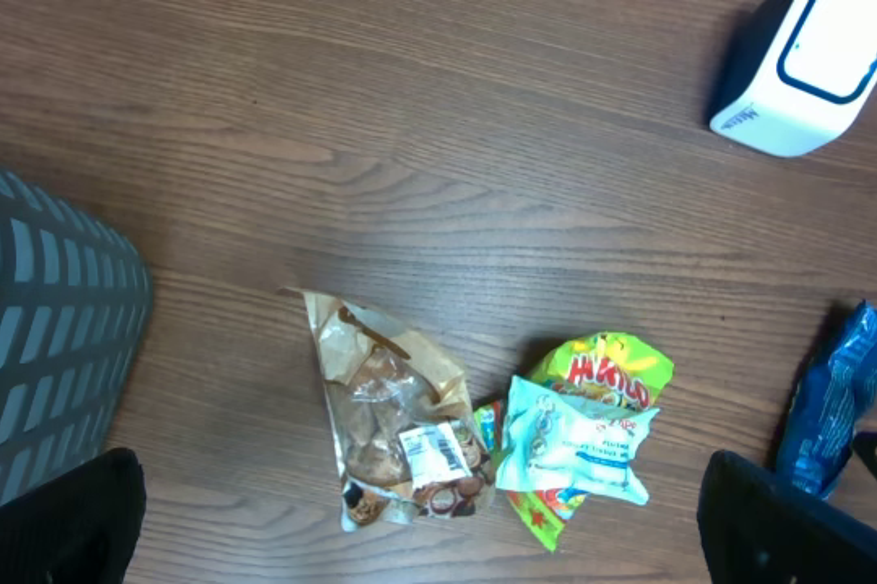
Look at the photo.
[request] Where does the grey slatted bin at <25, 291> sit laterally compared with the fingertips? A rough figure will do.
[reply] Left: 6 in.
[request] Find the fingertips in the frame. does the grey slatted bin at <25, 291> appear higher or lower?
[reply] Higher.
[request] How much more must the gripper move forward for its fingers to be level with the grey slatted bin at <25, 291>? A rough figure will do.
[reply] 4 in.
